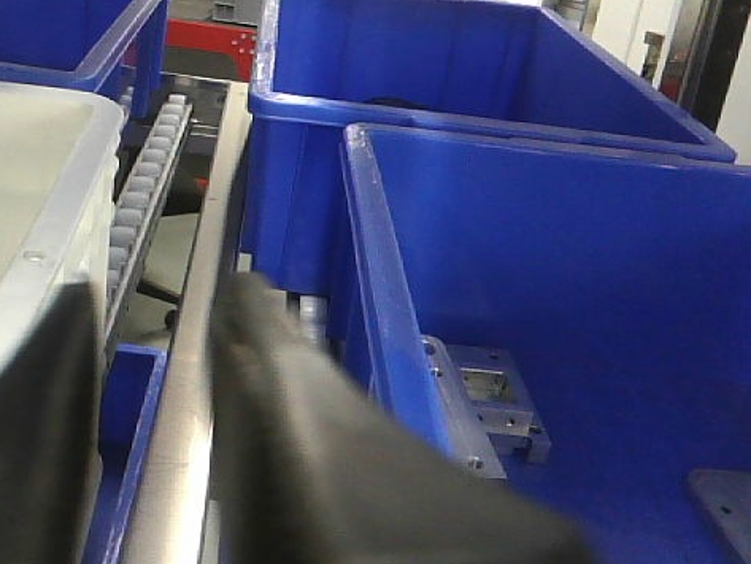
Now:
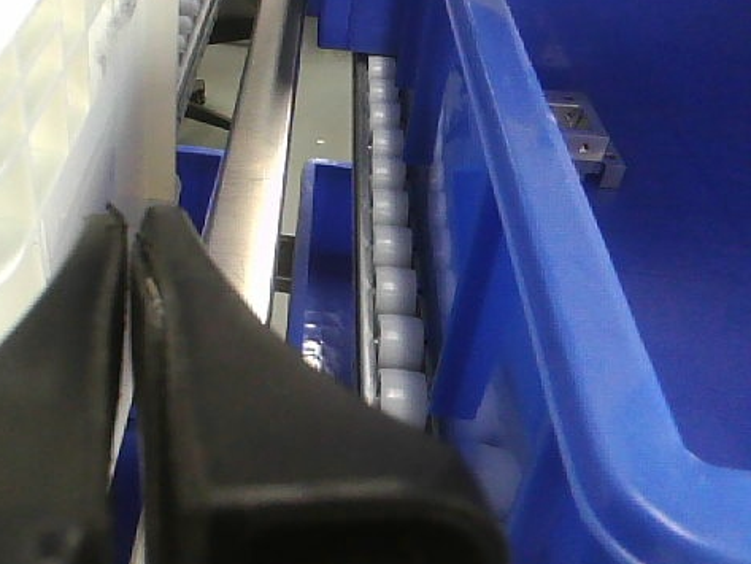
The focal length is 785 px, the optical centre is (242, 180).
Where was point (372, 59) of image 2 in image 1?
[304, 299]
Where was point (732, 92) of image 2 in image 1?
[646, 348]
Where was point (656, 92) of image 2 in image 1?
[575, 347]
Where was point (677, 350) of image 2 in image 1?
out of view
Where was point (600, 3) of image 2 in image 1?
[517, 265]
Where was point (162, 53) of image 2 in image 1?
hidden
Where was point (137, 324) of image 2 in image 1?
on the gripper
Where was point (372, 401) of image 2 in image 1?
out of view
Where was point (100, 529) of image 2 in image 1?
on the gripper
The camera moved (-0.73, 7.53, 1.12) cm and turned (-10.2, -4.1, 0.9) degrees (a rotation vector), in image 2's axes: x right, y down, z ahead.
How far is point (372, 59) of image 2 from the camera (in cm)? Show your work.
In image 1: (304, 299)
Lens distortion: small
Corrected for the turn = (304, 299) rotated by (10.2, 4.1, -0.9) degrees = (361, 157)
Disparity in y = 157 - 59 = 98 px
Pixels from centre = 157 - 180 = -23 px
Depth = (focal length * move down - pixels from centre * move ahead) / disparity = (785 * 7.53 - (-23) * 1.12) / 98 = (5911.05 - (-25.76)) / 98 = 5936.81 / 98 = 60.6 cm
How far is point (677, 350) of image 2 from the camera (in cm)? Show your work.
In image 1: out of view, so can't triangulate
Depth by eye ~ 37.4 cm
